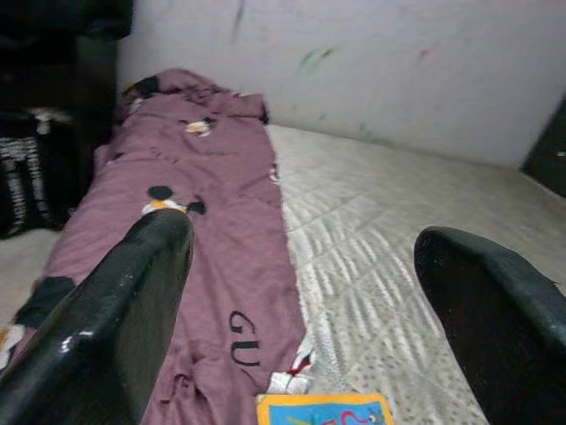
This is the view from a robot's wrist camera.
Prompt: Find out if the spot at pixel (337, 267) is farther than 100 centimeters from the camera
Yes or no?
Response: no

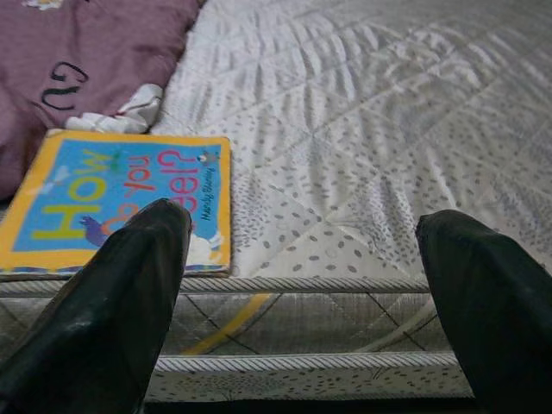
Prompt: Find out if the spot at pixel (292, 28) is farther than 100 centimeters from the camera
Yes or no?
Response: no

